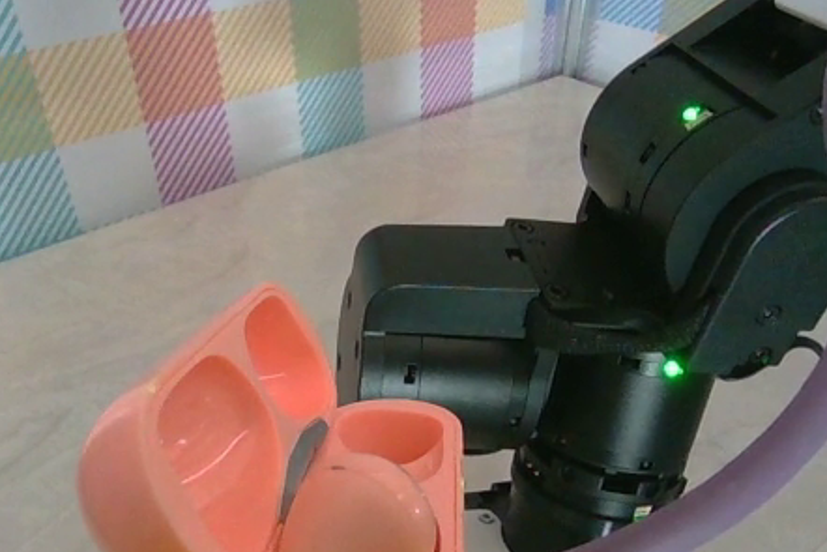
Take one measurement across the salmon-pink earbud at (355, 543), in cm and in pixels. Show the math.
True size ≈ 1.5 cm
Endpoints: (279, 543), (435, 543)
Size in the image = 435 - 279 = 156 px
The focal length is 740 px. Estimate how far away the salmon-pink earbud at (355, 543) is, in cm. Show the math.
Distance = focal length * true size / size in the image = 740 * 1.5 / 156 = 7.1 cm
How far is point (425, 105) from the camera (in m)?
0.918
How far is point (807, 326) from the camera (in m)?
0.190
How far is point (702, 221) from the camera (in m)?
0.187
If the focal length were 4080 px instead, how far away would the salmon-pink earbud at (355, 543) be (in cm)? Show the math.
Distance = focal length * true size / size in the image = 4080 * 1.5 / 156 = 39.2 cm
